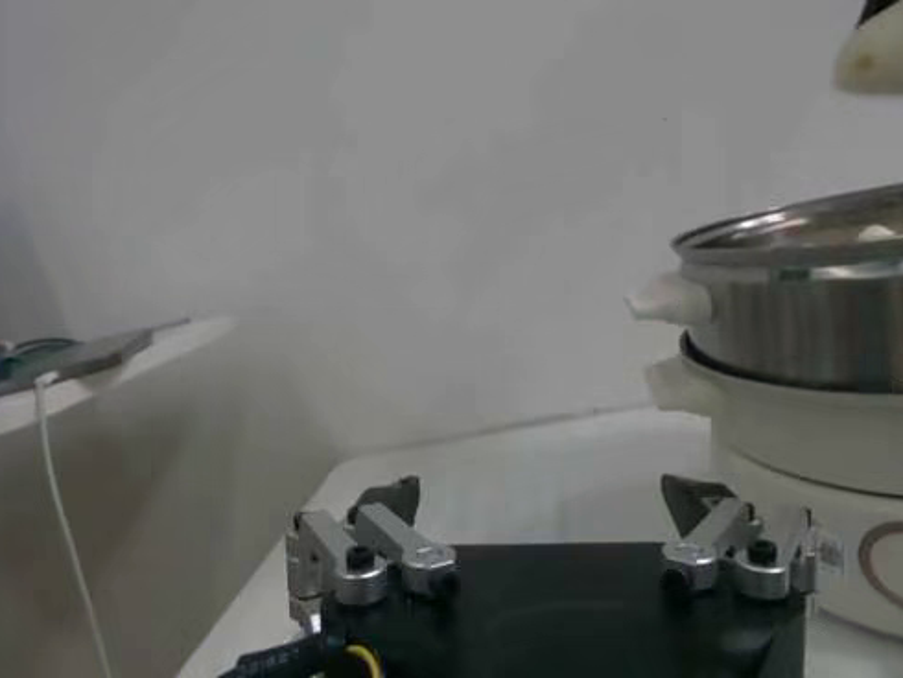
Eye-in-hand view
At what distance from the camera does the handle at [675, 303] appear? Close to 14 inches.
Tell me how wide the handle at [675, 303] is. Roughly 2 inches.
